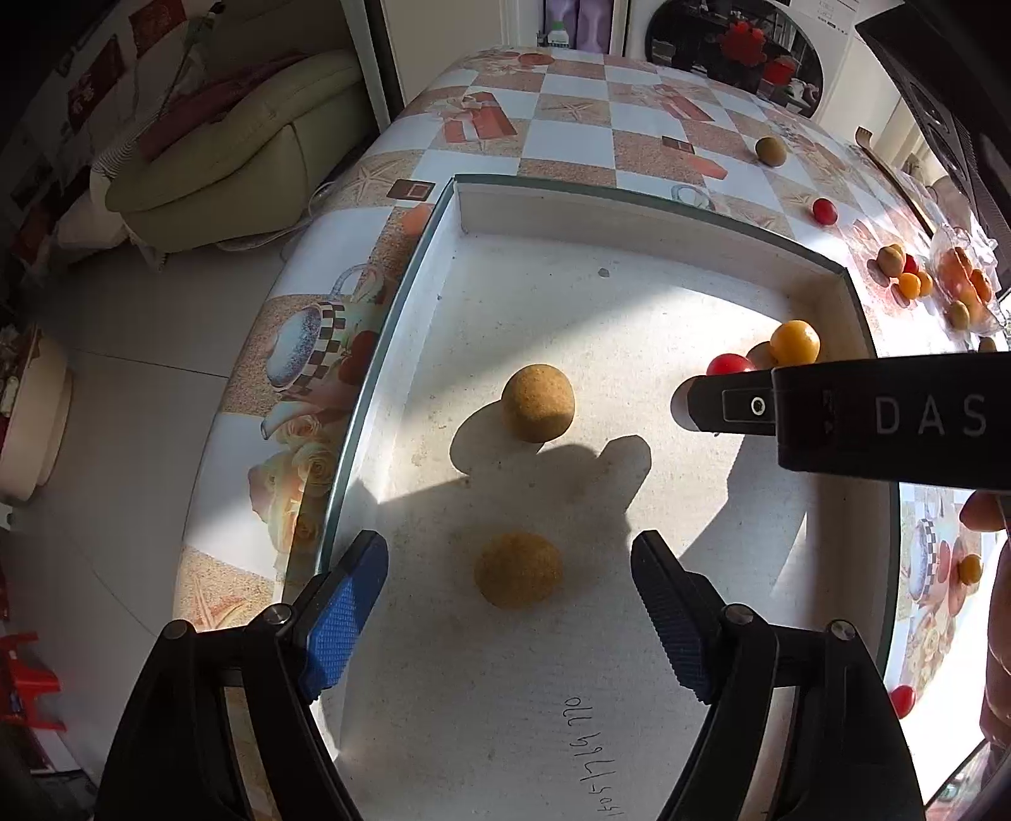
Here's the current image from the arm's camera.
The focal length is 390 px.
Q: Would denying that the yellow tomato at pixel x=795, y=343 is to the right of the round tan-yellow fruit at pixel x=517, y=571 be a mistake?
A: Yes
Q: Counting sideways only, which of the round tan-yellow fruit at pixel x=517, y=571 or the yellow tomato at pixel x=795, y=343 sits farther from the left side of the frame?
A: The yellow tomato
